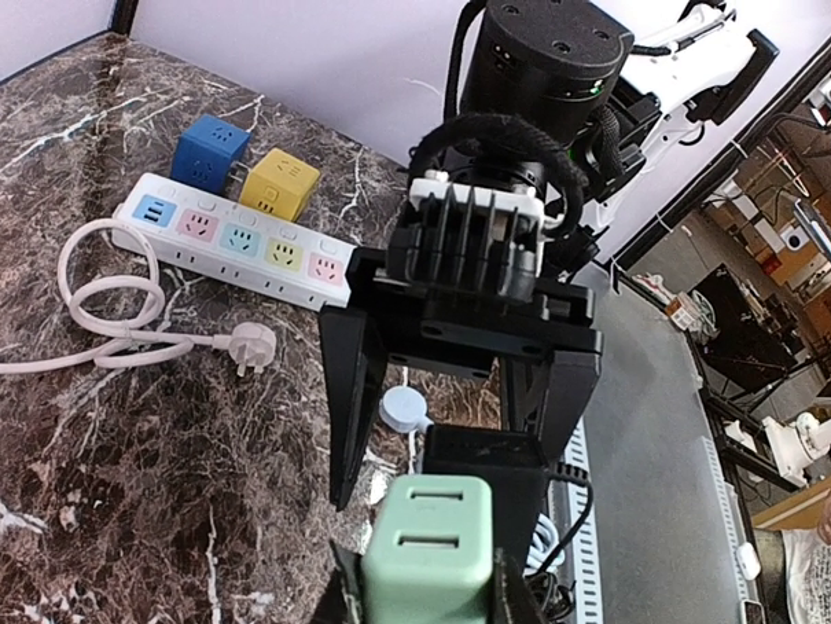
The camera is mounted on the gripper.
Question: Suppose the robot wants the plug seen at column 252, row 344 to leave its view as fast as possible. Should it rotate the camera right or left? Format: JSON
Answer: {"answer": "right"}

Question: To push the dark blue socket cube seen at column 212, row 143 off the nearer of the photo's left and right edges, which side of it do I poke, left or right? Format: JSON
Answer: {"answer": "right"}

